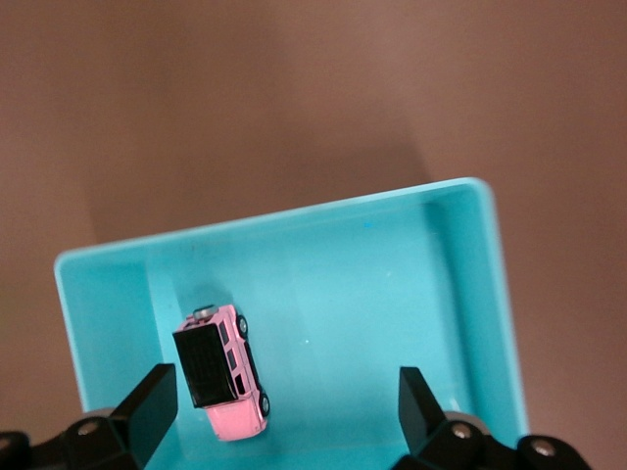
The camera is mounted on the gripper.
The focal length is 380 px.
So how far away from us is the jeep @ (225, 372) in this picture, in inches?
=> about 12 in
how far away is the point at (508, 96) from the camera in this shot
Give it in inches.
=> about 12 in
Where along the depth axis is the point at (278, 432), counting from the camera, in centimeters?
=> about 34 cm
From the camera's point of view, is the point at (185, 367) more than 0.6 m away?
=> no
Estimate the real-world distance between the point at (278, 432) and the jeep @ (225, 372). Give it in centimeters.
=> about 9 cm
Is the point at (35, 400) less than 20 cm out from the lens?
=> no
